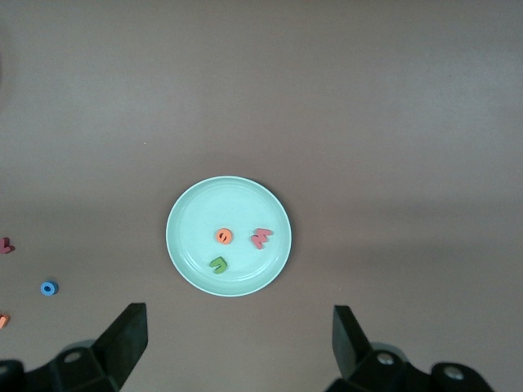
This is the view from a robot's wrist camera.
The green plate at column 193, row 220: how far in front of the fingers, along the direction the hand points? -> Something like 34.9cm.
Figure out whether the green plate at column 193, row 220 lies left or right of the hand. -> Confirmed: left.
